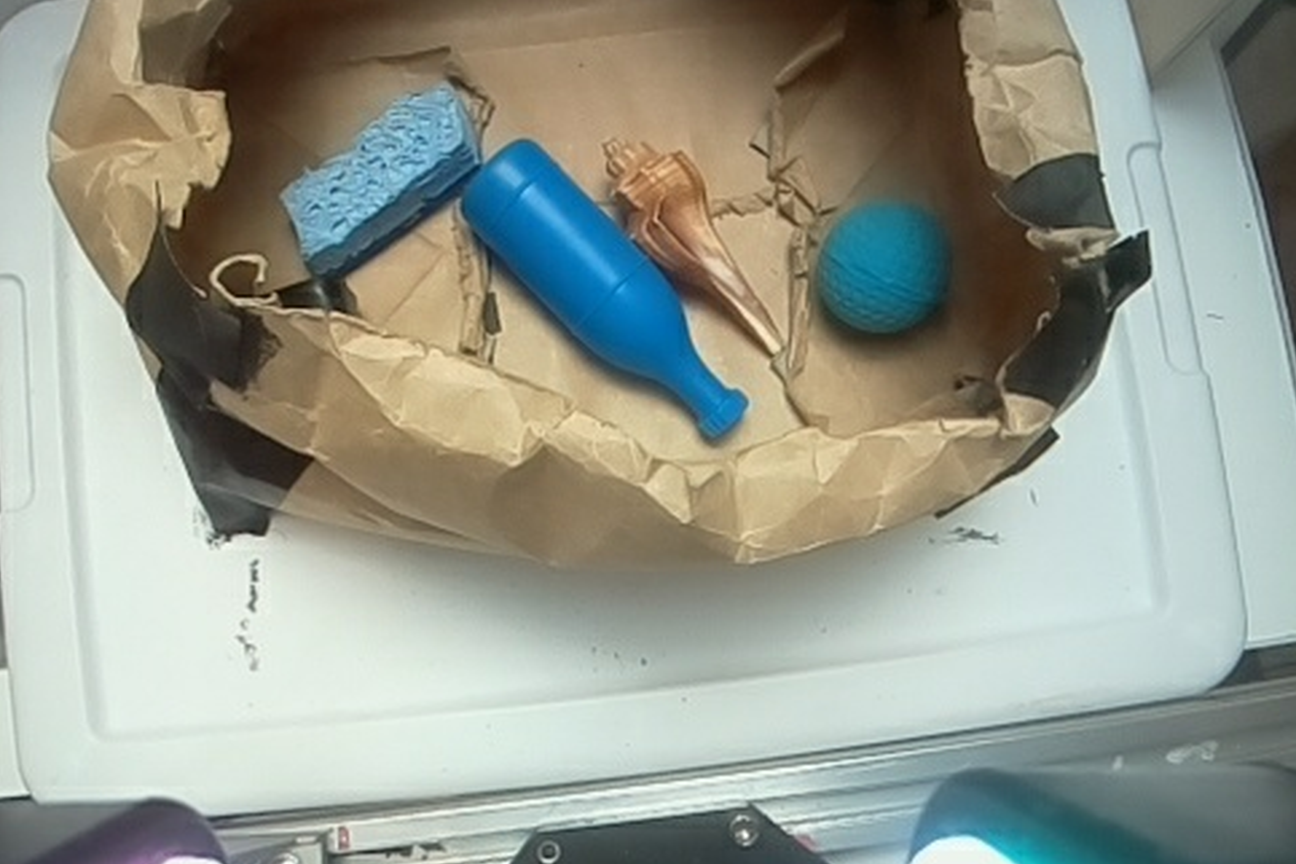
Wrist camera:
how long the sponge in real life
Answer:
6.7 centimetres.
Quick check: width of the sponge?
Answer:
It measures about 3.1 centimetres.
